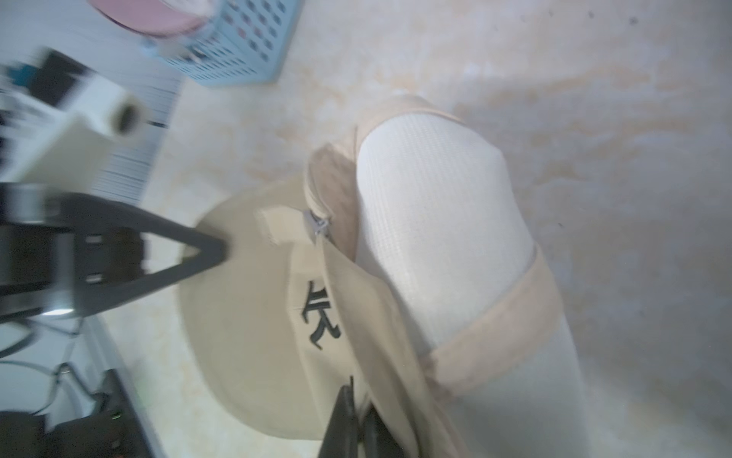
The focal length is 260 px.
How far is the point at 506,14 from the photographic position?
0.181 m

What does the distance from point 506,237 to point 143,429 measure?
0.479 metres

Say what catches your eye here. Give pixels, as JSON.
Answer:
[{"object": "beige strap", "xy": [503, 328]}]

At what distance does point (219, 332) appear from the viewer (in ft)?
0.580

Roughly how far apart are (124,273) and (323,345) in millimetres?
127

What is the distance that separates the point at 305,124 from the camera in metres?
0.270

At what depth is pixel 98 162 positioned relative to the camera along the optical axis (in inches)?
5.86

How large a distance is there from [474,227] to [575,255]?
9.3 centimetres

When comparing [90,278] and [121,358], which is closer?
[90,278]

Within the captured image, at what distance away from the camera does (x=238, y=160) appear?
323 mm

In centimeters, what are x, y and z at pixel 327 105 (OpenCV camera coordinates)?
(-3.4, -13.0, 25.8)

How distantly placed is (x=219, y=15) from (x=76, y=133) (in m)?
0.184

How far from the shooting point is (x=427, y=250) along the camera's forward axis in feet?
0.303

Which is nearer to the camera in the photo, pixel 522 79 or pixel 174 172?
pixel 522 79

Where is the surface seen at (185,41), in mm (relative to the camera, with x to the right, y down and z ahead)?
(-186, -202, 272)

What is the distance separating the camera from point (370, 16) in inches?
9.73

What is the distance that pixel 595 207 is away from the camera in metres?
0.140

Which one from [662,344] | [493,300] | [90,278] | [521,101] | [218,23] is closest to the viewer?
[493,300]
